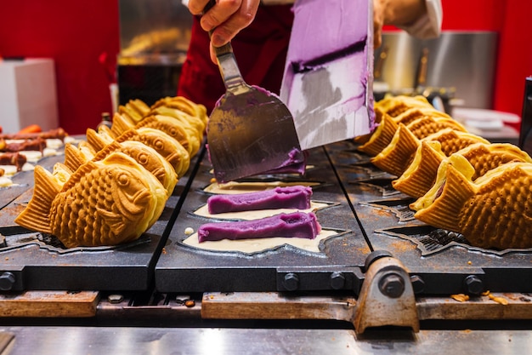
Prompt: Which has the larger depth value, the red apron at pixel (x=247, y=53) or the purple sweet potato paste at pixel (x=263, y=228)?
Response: The red apron

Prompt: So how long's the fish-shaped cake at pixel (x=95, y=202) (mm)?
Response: Roughly 137 millimetres

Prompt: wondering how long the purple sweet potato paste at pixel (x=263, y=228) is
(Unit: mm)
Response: Roughly 114 millimetres

